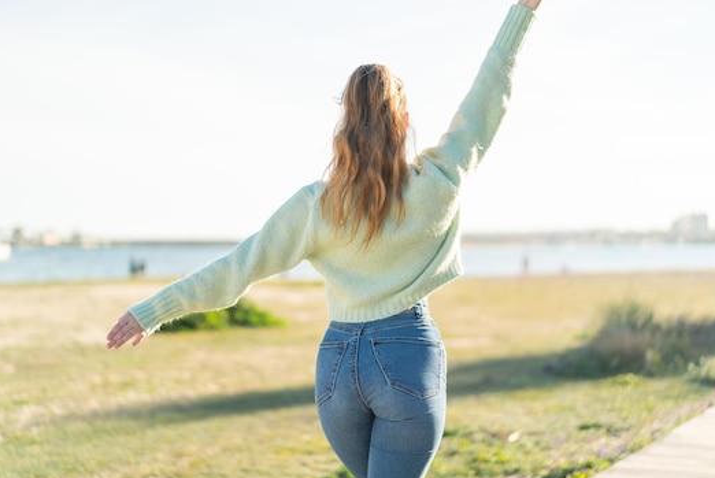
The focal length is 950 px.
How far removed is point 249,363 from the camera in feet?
42.8

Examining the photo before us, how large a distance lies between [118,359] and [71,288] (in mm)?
15851

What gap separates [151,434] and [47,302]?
1603cm

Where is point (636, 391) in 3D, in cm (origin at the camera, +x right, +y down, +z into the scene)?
(270, 147, 928)

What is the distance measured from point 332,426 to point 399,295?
16.5 inches

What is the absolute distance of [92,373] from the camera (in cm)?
1206

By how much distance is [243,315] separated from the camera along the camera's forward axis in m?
17.8

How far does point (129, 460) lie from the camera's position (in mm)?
7334

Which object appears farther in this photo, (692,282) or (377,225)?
(692,282)

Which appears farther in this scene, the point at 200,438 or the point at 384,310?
the point at 200,438

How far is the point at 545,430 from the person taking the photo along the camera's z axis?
7560 millimetres

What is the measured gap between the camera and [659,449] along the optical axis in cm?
532

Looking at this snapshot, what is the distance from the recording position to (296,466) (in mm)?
6960

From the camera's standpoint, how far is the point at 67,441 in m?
8.00

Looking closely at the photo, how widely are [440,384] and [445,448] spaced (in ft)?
15.4

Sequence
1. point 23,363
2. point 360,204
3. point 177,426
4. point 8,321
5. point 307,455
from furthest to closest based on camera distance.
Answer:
point 8,321 → point 23,363 → point 177,426 → point 307,455 → point 360,204

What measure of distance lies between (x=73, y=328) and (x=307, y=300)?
28.0 ft

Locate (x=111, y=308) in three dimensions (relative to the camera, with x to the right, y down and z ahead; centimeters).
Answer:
(-565, 161, 2198)

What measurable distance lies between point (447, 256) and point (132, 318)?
0.97m

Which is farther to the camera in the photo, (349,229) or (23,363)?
(23,363)

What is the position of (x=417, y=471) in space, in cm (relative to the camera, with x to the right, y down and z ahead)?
(17, 65, 268)

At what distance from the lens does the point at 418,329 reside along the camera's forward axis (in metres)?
2.68

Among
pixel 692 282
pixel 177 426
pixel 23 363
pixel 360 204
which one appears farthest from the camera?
pixel 692 282
